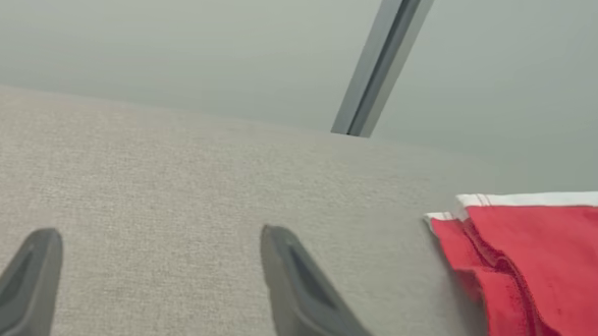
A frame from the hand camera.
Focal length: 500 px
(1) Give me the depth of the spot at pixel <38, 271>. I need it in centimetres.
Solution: Approximately 7.7cm
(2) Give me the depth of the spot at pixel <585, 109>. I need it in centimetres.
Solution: Approximately 90.6cm
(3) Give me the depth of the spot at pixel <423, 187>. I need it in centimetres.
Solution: Approximately 41.5cm
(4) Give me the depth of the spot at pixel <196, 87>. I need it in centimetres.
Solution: Approximately 69.2cm
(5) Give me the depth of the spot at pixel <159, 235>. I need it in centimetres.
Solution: Approximately 26.0cm
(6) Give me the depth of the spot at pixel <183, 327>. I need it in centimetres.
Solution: Approximately 21.3cm
